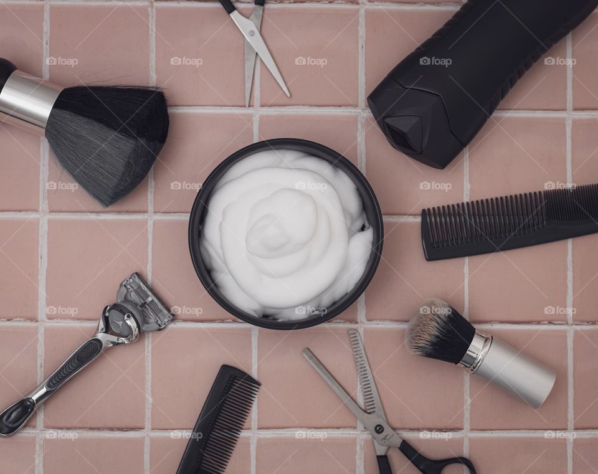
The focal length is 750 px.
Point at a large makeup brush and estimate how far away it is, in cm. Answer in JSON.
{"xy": [476, 352], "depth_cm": 47.4}
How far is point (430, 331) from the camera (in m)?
0.470
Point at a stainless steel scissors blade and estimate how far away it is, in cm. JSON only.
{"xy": [251, 53], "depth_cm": 49.1}
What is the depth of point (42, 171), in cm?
49.5
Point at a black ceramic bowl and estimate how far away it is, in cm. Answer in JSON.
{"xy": [317, 153], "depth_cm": 46.3}
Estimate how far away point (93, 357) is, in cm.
48.2
